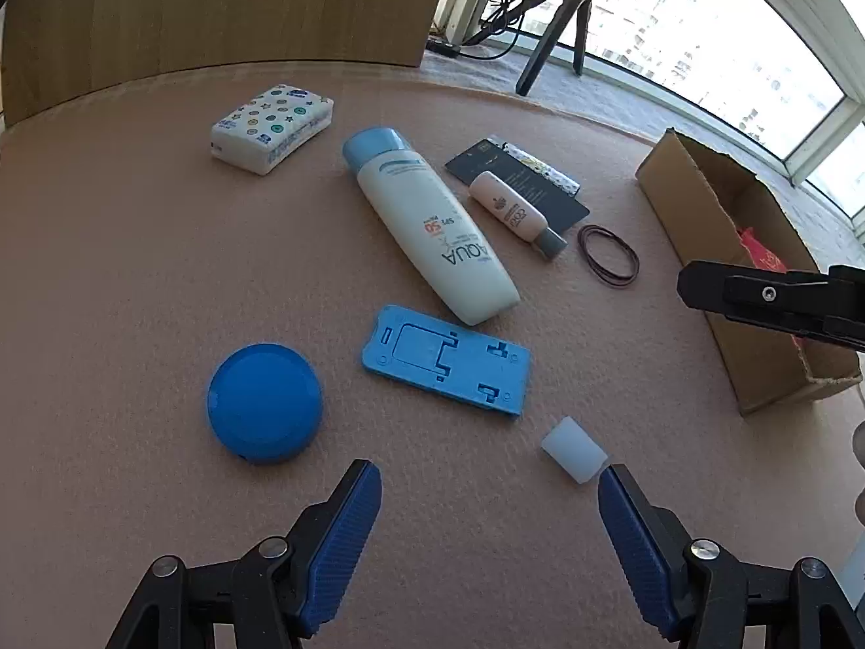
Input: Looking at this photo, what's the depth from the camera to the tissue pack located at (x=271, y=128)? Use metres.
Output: 0.190 m
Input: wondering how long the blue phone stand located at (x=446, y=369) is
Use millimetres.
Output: 77 mm
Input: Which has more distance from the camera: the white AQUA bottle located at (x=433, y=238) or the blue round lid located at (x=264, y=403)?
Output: the white AQUA bottle
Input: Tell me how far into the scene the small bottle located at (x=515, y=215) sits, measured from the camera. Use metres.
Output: 0.237 m
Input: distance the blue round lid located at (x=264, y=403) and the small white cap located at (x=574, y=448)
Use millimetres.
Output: 137 mm
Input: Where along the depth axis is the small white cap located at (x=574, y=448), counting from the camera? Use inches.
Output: 7.2 in
